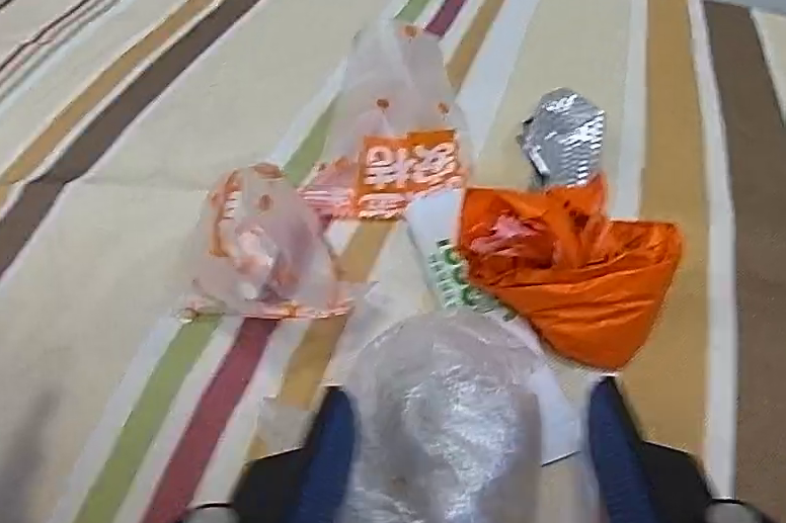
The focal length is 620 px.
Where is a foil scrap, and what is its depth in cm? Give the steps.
Pixel: (562, 131)
Endpoints: (517, 138), (604, 138)
Apparent size = 604 − 517 = 87 px
True size ≈ 3.0 cm
Distance = focal length × true size / apparent size = 620 × 3.0 / 87 = 21.4 cm
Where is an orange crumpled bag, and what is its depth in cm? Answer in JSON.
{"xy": [572, 277], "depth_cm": 14.7}
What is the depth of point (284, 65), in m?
0.282
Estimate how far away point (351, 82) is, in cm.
20.3
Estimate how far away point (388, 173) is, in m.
0.201
